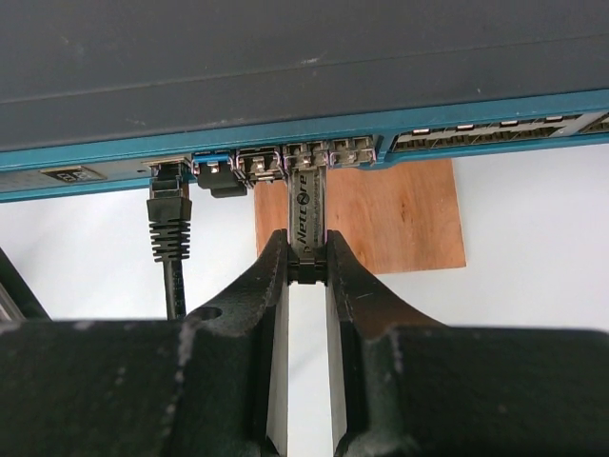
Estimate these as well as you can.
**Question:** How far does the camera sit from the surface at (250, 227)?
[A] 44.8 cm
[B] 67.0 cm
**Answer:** [A]

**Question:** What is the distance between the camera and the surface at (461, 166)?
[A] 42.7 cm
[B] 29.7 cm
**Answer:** [A]

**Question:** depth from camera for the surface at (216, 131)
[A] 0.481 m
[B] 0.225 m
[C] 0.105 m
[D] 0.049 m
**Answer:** [C]

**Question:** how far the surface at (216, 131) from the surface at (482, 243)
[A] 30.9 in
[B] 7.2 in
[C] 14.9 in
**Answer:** [C]

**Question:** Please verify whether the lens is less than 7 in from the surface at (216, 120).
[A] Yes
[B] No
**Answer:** [A]

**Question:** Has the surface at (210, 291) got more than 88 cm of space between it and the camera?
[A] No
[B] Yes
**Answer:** [A]

